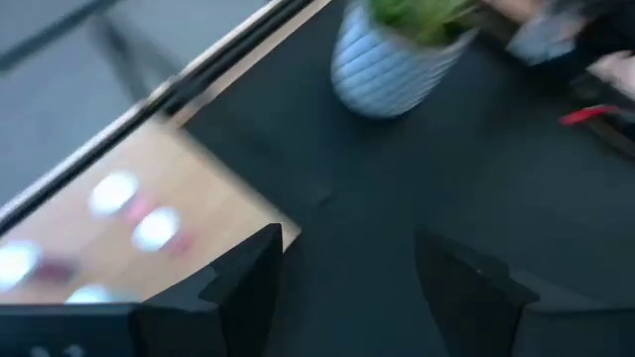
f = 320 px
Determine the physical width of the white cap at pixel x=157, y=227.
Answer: Close to 0.031 m.
